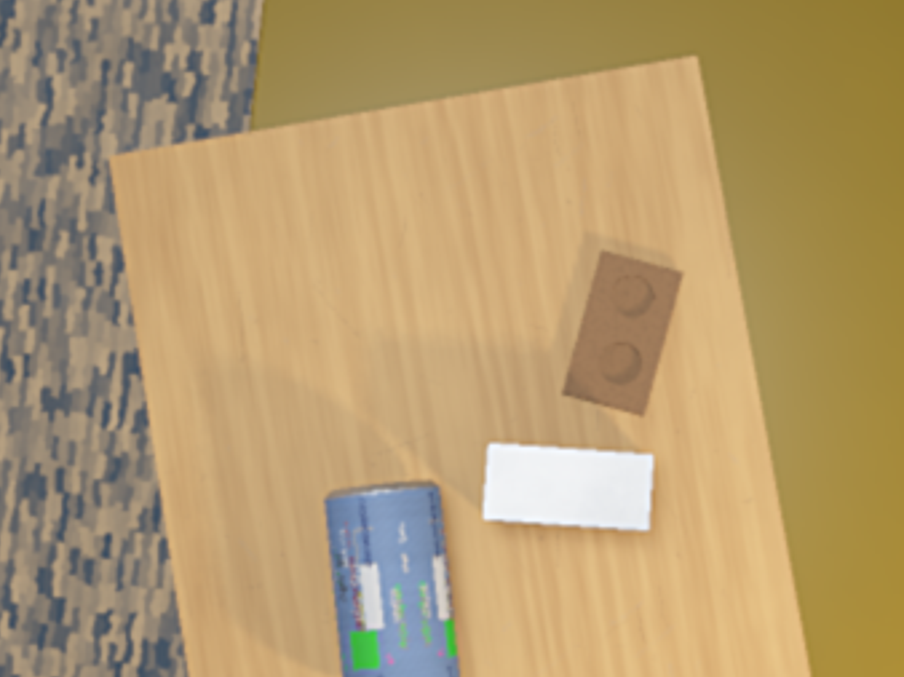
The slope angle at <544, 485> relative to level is 0 deg.
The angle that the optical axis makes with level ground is 82 deg.
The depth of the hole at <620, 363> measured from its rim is 0.5 cm.
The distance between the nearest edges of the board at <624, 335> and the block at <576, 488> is 2.5 cm.
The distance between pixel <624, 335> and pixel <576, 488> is 10.6 cm.
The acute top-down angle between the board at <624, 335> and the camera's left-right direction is 74 deg.
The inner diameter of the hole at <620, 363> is 2.5 cm.
